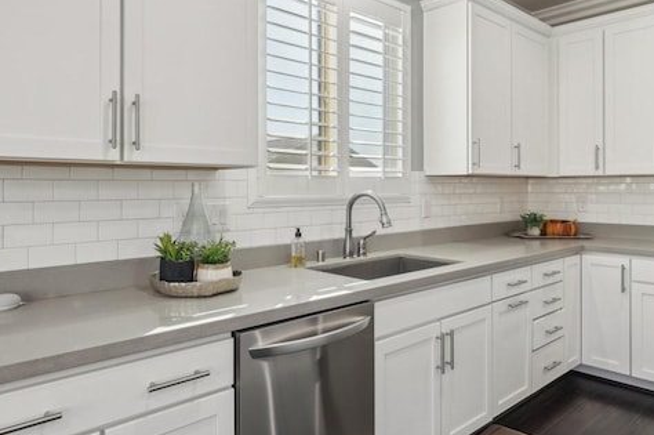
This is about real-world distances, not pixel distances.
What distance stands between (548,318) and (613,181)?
4.72 ft

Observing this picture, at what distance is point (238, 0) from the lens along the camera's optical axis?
1809 millimetres

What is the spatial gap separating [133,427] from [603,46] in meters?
3.79

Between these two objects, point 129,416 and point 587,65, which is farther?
point 587,65

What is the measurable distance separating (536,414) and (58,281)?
8.65 ft

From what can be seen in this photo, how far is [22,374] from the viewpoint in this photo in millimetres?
1104

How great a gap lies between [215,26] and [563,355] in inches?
115

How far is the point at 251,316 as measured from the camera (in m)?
1.55

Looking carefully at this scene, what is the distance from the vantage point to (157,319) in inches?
57.0

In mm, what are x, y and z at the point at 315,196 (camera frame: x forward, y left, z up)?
(2587, 65, 111)

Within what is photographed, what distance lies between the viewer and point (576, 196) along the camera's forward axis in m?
4.12

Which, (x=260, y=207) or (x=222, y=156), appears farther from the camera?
(x=260, y=207)

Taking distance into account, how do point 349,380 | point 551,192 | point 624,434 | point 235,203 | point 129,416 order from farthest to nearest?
point 551,192 → point 624,434 → point 235,203 → point 349,380 → point 129,416

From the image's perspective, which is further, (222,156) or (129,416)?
(222,156)

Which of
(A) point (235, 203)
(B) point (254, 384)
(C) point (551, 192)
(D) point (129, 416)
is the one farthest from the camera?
(C) point (551, 192)

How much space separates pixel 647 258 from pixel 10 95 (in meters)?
3.43

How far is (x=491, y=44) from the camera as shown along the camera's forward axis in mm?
3176

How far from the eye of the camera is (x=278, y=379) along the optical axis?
5.36 ft

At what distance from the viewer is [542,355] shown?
3102 millimetres

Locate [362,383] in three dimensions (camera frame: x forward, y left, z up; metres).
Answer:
(1.93, -0.13, -0.62)

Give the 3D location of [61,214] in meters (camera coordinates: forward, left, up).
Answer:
(1.71, 0.94, 0.01)

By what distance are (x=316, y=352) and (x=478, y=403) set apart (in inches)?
48.0

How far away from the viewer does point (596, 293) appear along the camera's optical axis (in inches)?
134
